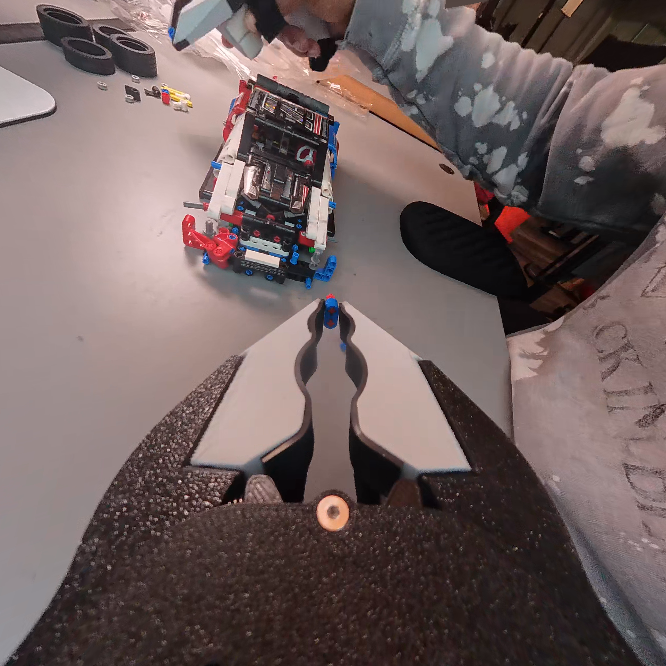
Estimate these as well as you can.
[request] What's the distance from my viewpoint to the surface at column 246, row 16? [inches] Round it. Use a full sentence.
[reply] The surface at column 246, row 16 sits 10 in from the camera.
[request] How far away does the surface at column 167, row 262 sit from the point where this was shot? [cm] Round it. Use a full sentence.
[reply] Looking through the camera, the surface at column 167, row 262 is about 20 cm away.
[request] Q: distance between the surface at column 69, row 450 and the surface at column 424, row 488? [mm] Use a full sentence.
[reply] The estimated distance from the surface at column 424, row 488 to the surface at column 69, row 450 is 158 mm.
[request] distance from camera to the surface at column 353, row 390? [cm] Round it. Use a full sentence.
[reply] The surface at column 353, row 390 is at a depth of 20 cm.
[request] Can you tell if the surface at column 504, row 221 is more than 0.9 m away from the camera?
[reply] Yes
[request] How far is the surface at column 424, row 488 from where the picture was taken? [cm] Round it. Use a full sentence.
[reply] The depth of the surface at column 424, row 488 is 6 cm.
